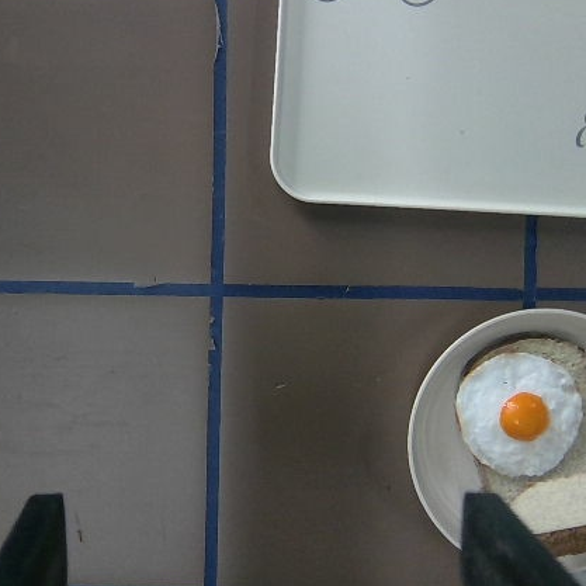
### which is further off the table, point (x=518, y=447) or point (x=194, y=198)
point (x=518, y=447)

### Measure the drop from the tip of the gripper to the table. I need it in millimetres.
345 mm

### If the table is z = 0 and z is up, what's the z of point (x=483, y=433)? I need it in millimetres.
27 mm

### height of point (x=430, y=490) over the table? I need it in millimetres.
20 mm

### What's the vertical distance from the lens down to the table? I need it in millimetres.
504 mm

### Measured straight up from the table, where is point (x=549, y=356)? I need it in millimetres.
17 mm

